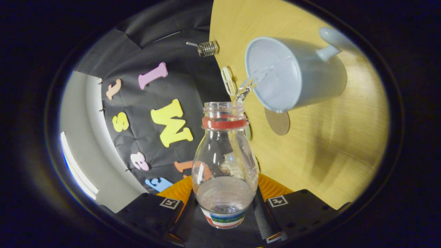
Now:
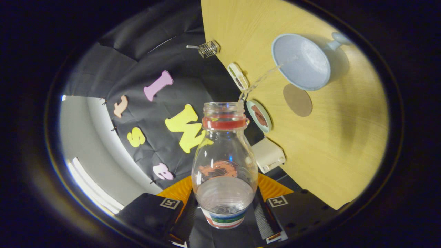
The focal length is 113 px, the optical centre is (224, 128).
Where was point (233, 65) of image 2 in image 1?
[226, 69]
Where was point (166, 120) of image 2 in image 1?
[152, 111]
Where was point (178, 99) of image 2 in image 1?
[168, 92]
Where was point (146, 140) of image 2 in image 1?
[129, 127]
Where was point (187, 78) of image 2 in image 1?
[181, 74]
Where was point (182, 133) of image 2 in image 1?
[164, 126]
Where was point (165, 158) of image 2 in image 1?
[144, 148]
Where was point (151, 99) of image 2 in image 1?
[142, 87]
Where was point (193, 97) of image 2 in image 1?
[182, 93]
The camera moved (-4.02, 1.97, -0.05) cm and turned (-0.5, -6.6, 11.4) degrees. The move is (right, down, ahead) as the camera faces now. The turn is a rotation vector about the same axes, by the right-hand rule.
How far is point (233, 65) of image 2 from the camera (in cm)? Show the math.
Same point in image 1: (226, 69)
Lens distortion: too large to triangulate
Estimated depth ≈ 44.5 cm
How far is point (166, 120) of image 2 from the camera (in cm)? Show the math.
Same point in image 1: (152, 111)
Lens distortion: too large to triangulate
Estimated depth ≈ 80.9 cm
